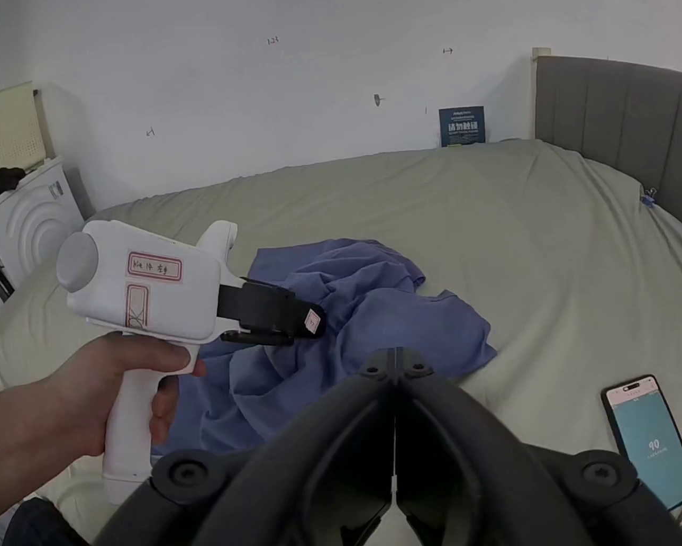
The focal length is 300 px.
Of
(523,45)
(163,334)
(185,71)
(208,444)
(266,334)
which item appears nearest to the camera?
(163,334)

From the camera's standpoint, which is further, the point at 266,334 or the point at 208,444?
the point at 208,444

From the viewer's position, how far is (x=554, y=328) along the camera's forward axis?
0.303 m

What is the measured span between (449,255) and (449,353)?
22.2cm

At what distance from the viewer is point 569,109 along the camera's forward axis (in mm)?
590

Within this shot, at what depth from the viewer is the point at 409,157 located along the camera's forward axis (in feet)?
2.895

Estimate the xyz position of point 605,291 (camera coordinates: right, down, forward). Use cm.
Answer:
(35.6, 4.2, 30.4)

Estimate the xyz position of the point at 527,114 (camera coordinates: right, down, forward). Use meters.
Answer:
(0.708, -0.601, 0.885)

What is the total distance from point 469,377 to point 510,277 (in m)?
0.176

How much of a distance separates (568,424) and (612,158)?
0.635m

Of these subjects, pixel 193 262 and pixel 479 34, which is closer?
pixel 193 262

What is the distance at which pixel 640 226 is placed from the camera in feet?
1.122

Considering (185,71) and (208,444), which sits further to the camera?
(185,71)

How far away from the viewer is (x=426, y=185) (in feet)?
2.198

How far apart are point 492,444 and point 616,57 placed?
153.9cm

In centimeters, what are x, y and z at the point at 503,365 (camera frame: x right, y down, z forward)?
(17.6, 11.0, 29.5)

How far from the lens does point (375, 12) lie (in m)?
0.740

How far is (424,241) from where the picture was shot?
50.1cm

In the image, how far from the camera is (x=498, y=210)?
0.517m

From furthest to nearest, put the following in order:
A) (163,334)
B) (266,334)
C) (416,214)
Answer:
(416,214) → (266,334) → (163,334)

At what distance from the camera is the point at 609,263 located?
1.078 feet

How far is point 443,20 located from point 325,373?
1.098 m

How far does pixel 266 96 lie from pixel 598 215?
1.085 metres
